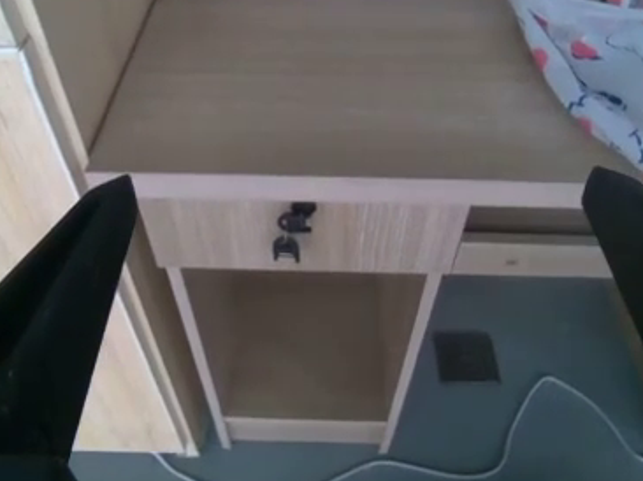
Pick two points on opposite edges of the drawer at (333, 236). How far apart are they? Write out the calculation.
Physical size ≈ 28.4 cm
Endpoints: (147, 233), (458, 239)
Size in the image = √((458 - 147)² + (239 - 233)²) = 311 px
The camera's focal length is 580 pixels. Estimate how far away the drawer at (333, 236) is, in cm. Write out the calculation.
Distance = focal length · physical size / size in the image = 580 · 28.4 / 311 = 53.0 cm
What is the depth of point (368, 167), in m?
0.466
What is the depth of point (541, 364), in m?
1.084
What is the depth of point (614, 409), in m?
1.036
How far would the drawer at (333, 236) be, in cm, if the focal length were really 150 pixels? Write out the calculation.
Distance = focal length · physical size / size in the image = 150 · 28.4 / 311 = 13.7 cm
